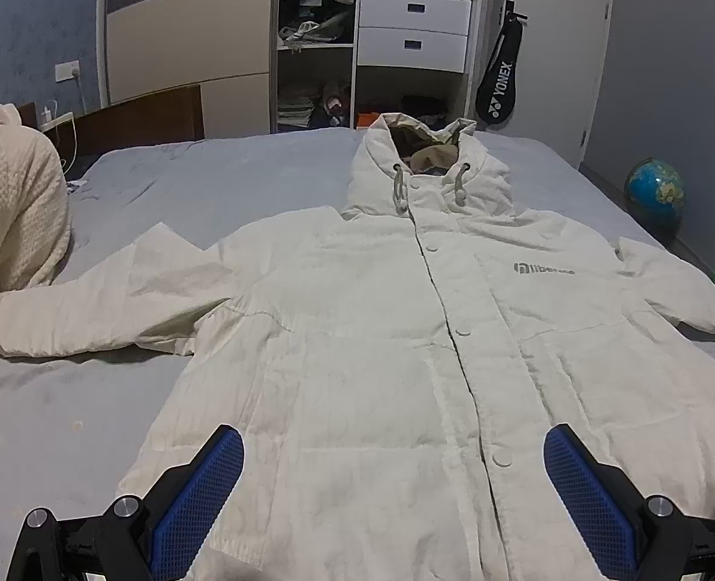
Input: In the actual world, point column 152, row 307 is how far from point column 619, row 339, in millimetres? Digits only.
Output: 495
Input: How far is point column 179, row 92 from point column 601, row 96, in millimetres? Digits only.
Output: 2406
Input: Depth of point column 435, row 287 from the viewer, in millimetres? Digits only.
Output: 401
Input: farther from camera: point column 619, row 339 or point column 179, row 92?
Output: point column 179, row 92
